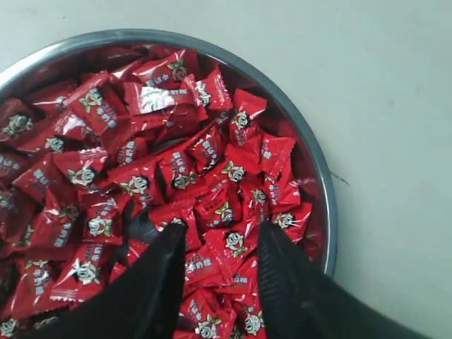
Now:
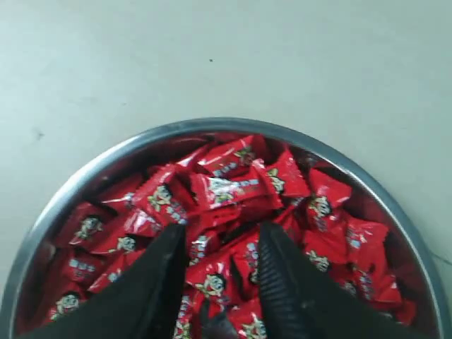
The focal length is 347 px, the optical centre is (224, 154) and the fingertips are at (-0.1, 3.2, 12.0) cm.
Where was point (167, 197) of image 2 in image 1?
[99, 98]
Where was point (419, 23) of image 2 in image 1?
out of view
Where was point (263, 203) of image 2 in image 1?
[189, 113]
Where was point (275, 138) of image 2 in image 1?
[208, 55]
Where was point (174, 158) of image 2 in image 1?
[109, 69]
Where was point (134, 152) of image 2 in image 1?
[69, 53]
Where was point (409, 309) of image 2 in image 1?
[305, 210]
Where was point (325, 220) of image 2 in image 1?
[243, 132]
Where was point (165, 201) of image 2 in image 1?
[96, 102]
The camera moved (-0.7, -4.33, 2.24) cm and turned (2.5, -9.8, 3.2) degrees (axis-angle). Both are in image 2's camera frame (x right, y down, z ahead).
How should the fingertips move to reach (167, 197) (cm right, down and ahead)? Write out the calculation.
Same point in image 1: (99, 98)
Lens distortion: small
Without the rotation = (99, 98) rotated by (-2.5, 9.8, -3.2) degrees = (161, 121)
Parallax in y = 121 - 197 = -76 px
Pixels from centre = 121 - 154 = -33 px
Depth = (focal length · move down - pixels from centre · move ahead) / parallax = (347 · (-4.33) - (-33) · 2.24) / (-76) = (-1502.51 - (-73.92)) / (-76) = -1428.59 / (-76) = 18.8 cm
Right of the camera = (x - centre x) · depth / focal length = (167 - 224) · 18.8 / 347 = -3.1 cm
Down from the camera = (y - centre y) · depth / focal length = (197 - 154) · 18.8 / 347 = 2.3 cm
Offset = (right, down, depth) - fingertips = (-3.1, 2.3, 18.8) - (-0.1, 3.2, 12.0) = (-3.0, -0.9, 6.8) cm
Between the fingers? no
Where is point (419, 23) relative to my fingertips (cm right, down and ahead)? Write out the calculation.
Same point in image 1: out of view, so can't triangulate
Depth ≈ 24.3 cm
Right of the camera ≈ 13.5 cm
Down from the camera ≈ -9.1 cm
Offset = (right, down, depth) - fingertips = (13.5, -9.1, 24.3) - (-0.1, 3.2, 12.0) = (13.6, -12.3, 12.3) cm
Between the fingers? no
